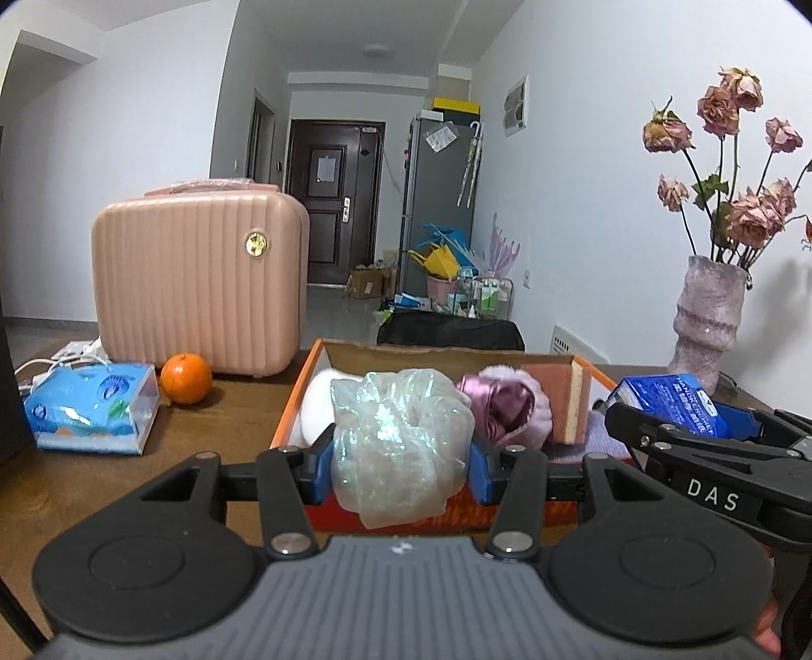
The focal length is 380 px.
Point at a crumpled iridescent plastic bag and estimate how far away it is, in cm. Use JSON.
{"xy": [400, 441], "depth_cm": 11.6}
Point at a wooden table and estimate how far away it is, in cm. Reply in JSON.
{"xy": [102, 487], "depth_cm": 22.8}
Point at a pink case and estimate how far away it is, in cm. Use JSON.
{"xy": [198, 284], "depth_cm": 40.3}
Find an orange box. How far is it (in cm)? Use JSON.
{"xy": [294, 406], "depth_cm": 27.7}
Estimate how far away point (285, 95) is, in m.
3.616
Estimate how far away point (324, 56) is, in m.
3.089
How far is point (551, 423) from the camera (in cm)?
30.7
